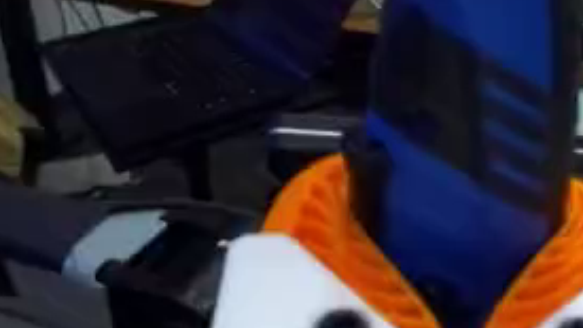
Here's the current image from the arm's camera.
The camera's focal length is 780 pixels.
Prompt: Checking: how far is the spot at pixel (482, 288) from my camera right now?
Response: It's 163 millimetres away.

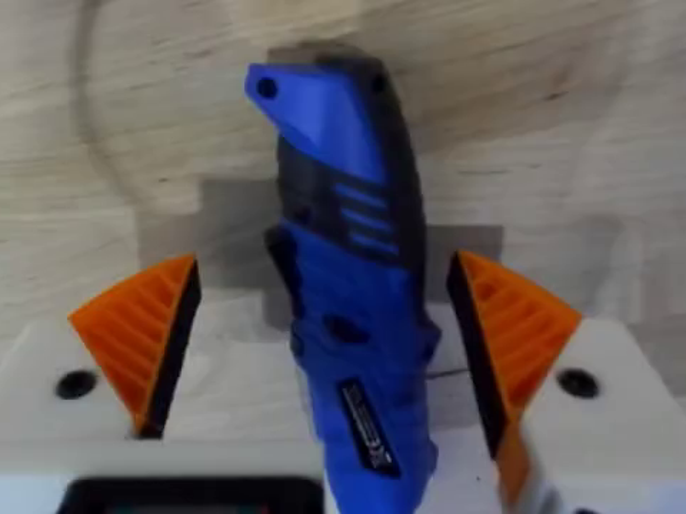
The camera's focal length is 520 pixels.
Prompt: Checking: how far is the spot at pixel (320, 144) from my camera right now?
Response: It's 161 millimetres away.

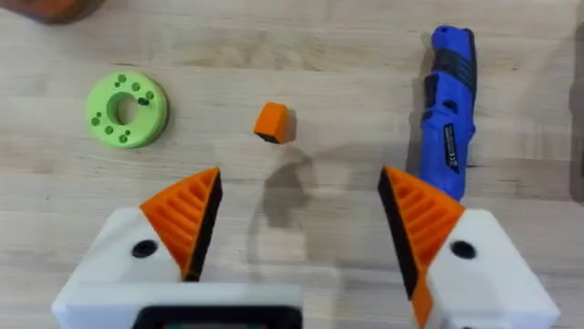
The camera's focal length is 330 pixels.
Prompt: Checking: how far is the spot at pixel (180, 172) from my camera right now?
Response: It's 392 millimetres away.

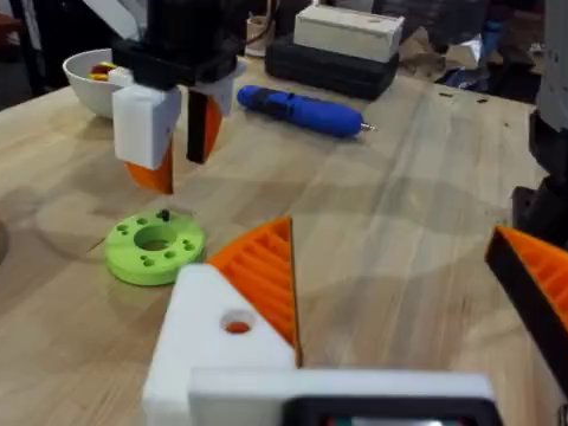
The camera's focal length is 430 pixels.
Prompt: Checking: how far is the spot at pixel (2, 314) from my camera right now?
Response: It's 340 millimetres away.

